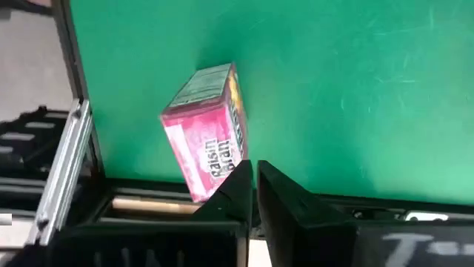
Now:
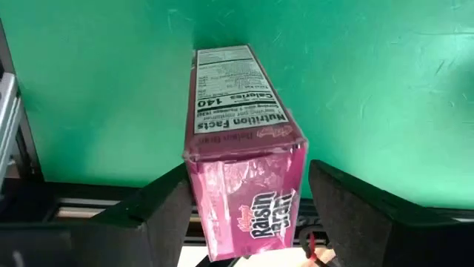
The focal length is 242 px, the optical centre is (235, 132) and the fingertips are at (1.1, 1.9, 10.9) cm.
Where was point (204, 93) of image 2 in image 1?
[185, 90]
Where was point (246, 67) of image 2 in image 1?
[217, 74]
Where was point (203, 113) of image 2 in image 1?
[179, 98]
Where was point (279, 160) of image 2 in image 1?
[211, 115]
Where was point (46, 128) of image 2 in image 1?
[109, 139]
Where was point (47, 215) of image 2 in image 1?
[103, 200]
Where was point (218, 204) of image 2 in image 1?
[184, 148]
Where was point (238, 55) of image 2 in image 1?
[219, 69]
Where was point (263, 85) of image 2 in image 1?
[219, 82]
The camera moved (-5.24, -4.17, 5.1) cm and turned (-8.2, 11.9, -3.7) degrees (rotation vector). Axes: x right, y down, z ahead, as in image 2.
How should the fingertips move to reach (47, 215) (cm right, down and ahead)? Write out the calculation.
In image 1: (103, 200)
Lens distortion: small
Corrected for the turn = (103, 200) rotated by (8.2, -11.9, 3.7) degrees = (30, 160)
Shift in y = 160 - 215 = -55 px
Pixels from centre = 160 - 132 = 28 px
Depth = (focal length · move down - pixels from centre · move ahead) / shift = (242 · (-4.17) - 28 · 5.1) / (-55) = (-1009.14 - 142.8) / (-55) = -1151.94 / (-55) = 20.9 cm
Right of the camera ≈ -16.5 cm
Down from the camera ≈ 7.3 cm
Offset = (right, down, depth) - fingertips = (-16.5, 7.3, 20.9) - (1.1, 1.9, 10.9) = (-17.6, 5.4, 10.0) cm
If I closed now, would that point be between the fingertips? no
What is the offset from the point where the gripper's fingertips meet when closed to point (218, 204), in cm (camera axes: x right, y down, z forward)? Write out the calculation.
In image 1: (184, 148)
Lens distortion: small
Corrected for the turn = (184, 148) rotated by (8.2, -11.9, 3.7) degrees = (128, 108)
Shift in y = 108 - 204 = -96 px
Pixels from centre = 108 - 132 = -24 px
Depth = (focal length · move down - pixels from centre · move ahead) / shift = (242 · (-4.17) - (-24) · 5.1) / (-96) = (-1009.14 - (-122.4)) / (-96) = -886.74 / (-96) = 9.2 cm
Right of the camera = (x - centre x) · depth / focal length = (218 - 235) · 9.2 / 242 = -0.6 cm
Down from the camera = (y - centre y) · depth / focal length = (204 - 132) · 9.2 / 242 = 2.7 cm
Offset = (right, down, depth) - fingertips = (-0.6, 2.7, 9.2) - (1.1, 1.9, 10.9) = (-1.7, 0.8, -1.7) cm
If I closed now, would that point be between the fingertips? yes
